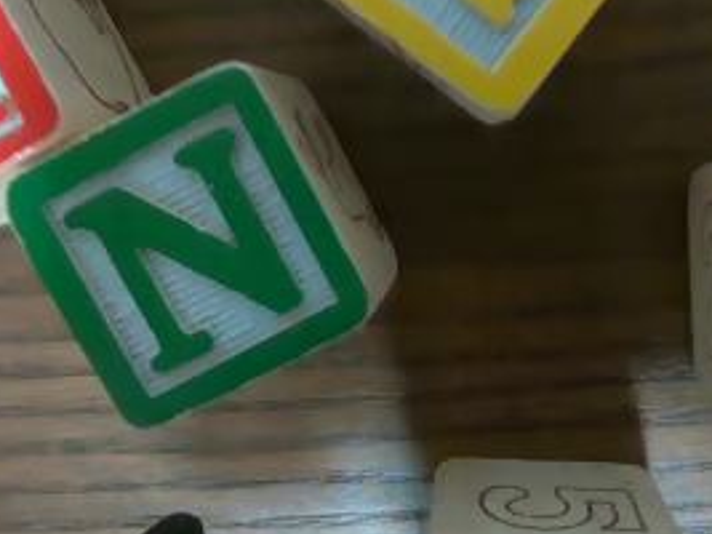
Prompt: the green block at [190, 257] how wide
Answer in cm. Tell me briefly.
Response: In reality, the green block at [190, 257] is 2.9 centimetres wide.

